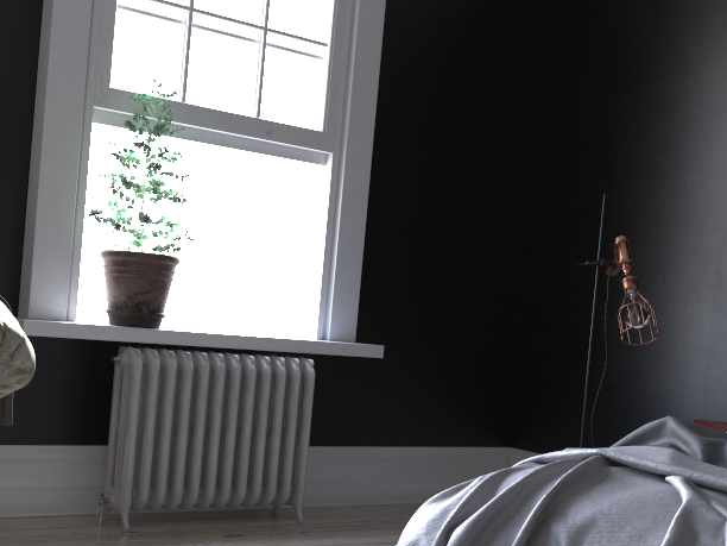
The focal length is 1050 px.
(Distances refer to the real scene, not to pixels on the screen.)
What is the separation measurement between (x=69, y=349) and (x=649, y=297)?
3154 millimetres

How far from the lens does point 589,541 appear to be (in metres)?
2.69

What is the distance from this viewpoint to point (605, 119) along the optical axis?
6.33 metres

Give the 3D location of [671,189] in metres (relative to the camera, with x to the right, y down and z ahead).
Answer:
(1.66, -0.44, 5.92)

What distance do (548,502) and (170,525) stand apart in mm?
2479

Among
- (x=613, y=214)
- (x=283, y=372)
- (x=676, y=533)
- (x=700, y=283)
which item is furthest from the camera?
(x=613, y=214)

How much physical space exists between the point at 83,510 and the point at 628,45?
3.97 metres

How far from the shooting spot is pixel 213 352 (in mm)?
4989

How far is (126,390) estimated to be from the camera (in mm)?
4708

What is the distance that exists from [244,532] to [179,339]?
95cm

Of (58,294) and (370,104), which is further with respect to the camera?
(370,104)

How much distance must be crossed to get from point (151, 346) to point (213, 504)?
83cm

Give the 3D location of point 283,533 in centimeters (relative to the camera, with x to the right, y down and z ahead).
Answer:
(-38, 123, 490)

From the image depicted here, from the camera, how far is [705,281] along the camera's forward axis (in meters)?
5.69

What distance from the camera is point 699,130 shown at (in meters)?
5.83

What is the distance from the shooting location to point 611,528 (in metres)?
2.70

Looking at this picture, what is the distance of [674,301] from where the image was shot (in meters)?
5.82

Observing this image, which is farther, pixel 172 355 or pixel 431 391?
pixel 431 391

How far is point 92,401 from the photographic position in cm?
491

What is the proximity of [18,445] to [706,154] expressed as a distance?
382 cm

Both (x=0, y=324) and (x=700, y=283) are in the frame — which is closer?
(x=0, y=324)

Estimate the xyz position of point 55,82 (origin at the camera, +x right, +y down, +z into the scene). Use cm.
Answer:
(-137, -84, 464)

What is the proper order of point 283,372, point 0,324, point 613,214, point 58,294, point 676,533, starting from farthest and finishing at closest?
point 613,214 > point 283,372 > point 58,294 > point 0,324 > point 676,533
